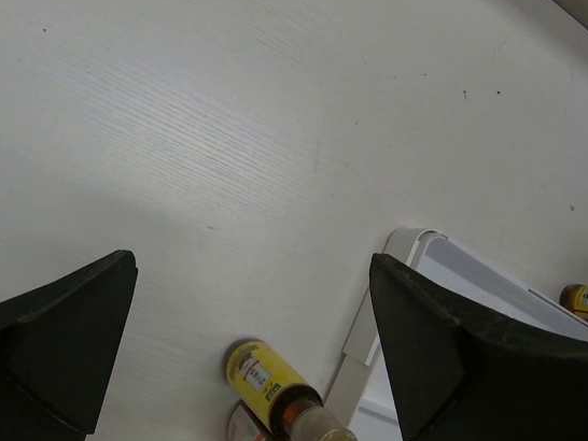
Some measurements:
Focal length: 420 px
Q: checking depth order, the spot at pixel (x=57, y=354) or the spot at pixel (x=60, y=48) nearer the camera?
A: the spot at pixel (x=57, y=354)
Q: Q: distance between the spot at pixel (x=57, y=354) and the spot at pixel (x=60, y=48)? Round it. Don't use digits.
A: twenty-eight centimetres
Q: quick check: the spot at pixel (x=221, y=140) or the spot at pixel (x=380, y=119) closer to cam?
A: the spot at pixel (x=221, y=140)
